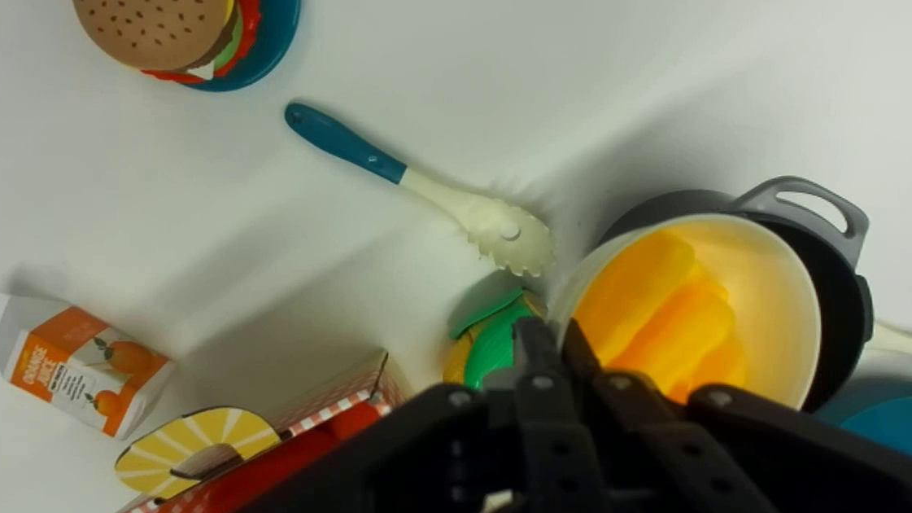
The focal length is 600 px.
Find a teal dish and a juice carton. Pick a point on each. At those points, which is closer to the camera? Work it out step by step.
Teal dish: pixel (902, 427), depth ≈ 37.7 cm
Juice carton: pixel (85, 364), depth ≈ 34.2 cm
Depths: 34.2 < 37.7
Closer to the camera: juice carton
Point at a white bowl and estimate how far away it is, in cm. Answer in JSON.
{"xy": [786, 312], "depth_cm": 18.7}
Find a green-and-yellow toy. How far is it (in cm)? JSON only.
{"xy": [497, 344], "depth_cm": 33.5}
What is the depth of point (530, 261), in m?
0.340
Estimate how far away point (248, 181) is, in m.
0.347
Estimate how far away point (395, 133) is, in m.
0.333
